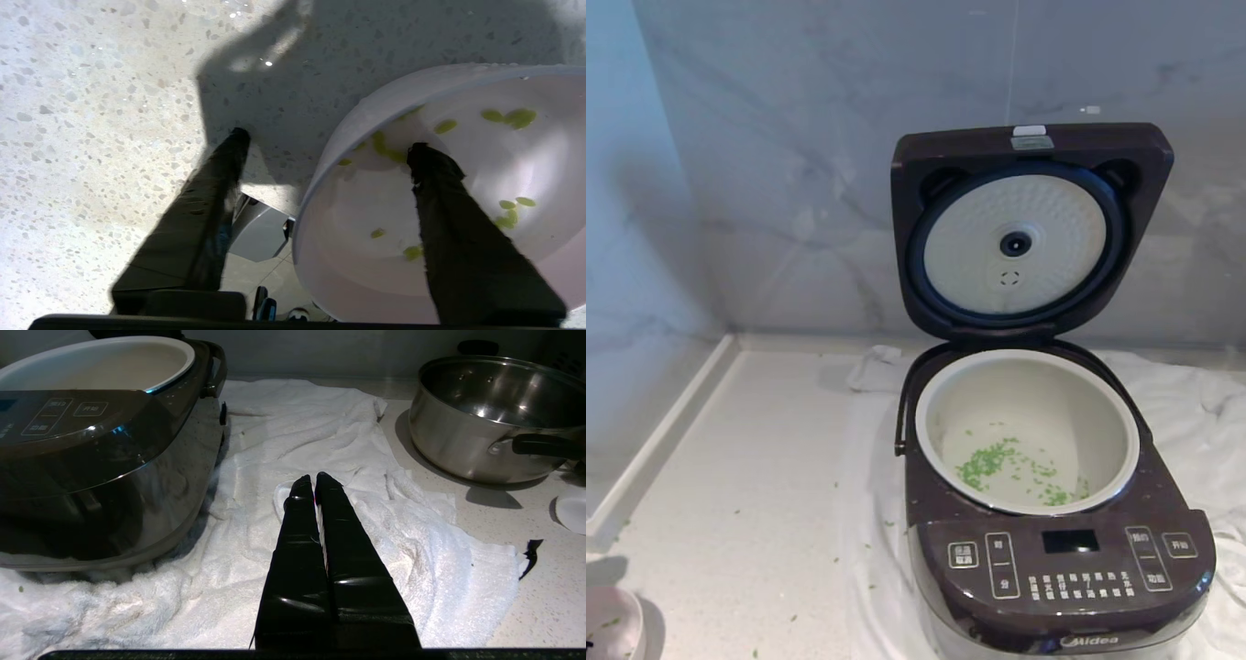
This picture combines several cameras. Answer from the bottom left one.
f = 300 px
The direct distance between pixel (108,368) and the towel at (412,550) works out to 0.494 meters.
The direct distance between pixel (256,436) and pixel (349,467) works out to 0.168 meters.
The direct distance between pixel (201,470) and pixel (160,635) works out to 0.171 meters.
The direct distance between pixel (181,468) and pixel (537,603) works out to 0.399 meters.
Pixel (160,635) is at a depth of 0.284 meters.
